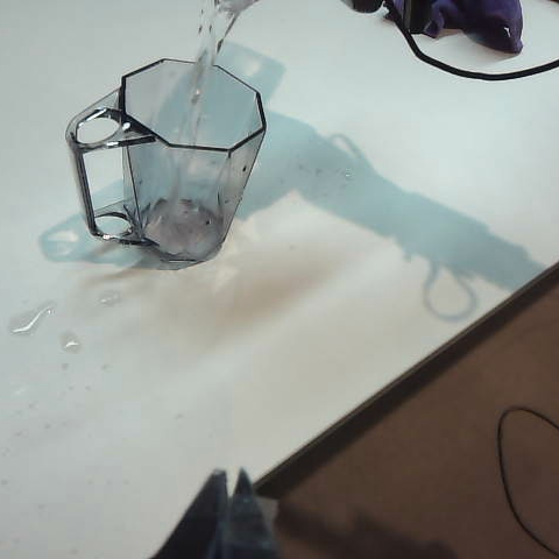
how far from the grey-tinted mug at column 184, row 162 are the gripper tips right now 22.0 centimeters.
